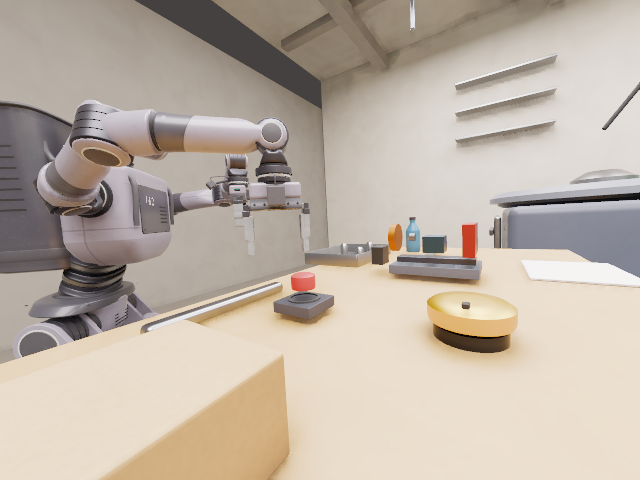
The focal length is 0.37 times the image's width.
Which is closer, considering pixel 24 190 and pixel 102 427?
pixel 102 427

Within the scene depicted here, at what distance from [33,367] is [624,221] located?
2.31 meters

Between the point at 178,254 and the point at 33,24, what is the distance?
2.50 meters

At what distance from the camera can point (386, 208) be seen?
5.44 m

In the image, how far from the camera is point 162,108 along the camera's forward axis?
127.47 inches

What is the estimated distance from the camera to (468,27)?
4357 millimetres

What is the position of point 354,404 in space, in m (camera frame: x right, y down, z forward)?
(0.036, 0.170, 0.267)

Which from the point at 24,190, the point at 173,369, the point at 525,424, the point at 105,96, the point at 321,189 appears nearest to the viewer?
the point at 173,369

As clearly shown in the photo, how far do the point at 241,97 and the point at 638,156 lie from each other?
18.807ft

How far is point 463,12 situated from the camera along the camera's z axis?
417.3 centimetres

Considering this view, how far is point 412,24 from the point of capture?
10.717 ft

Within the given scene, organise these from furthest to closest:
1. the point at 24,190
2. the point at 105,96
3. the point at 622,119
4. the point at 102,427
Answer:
the point at 622,119 > the point at 105,96 > the point at 24,190 > the point at 102,427

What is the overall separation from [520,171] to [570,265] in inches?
169.33

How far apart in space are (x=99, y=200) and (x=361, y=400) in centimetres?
80.8

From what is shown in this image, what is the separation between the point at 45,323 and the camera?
69.1 cm

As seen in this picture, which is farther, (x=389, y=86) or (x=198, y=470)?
(x=389, y=86)

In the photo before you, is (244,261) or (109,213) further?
(244,261)

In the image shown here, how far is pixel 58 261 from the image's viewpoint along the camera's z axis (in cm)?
73.7

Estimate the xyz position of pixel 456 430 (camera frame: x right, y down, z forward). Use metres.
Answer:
(0.121, 0.169, 0.229)

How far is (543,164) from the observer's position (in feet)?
13.09

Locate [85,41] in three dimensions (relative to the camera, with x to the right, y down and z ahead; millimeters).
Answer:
(-2385, -2019, 2629)

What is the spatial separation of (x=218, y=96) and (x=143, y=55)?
100.3 cm

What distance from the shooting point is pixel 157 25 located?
3188 millimetres
